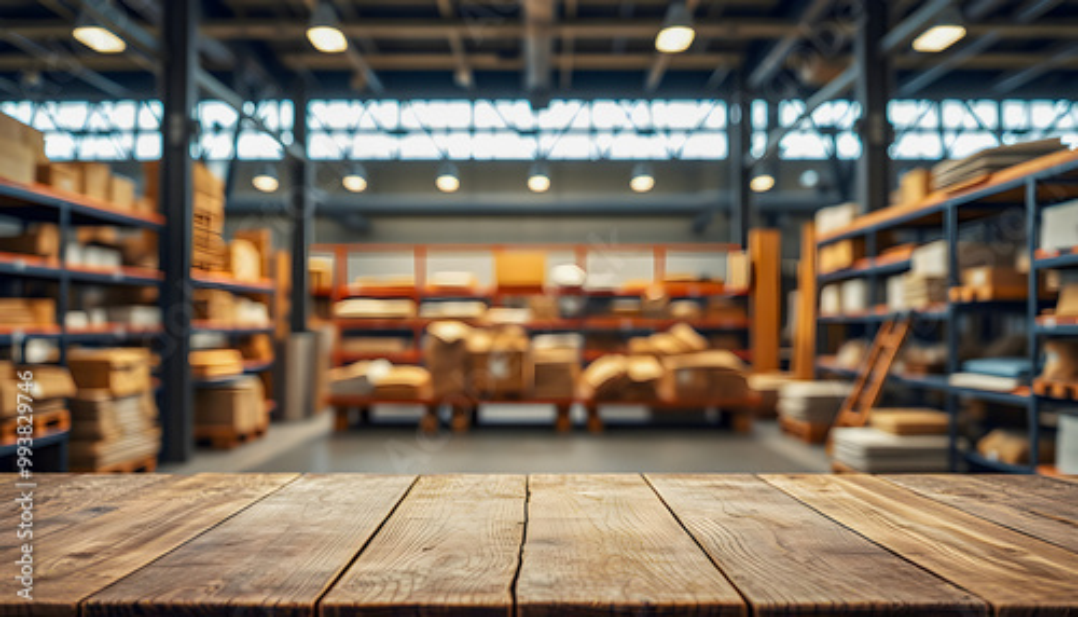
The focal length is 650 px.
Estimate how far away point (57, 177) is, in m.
4.332
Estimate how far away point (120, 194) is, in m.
4.941
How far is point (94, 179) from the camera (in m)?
4.686
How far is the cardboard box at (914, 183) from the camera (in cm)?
518.8
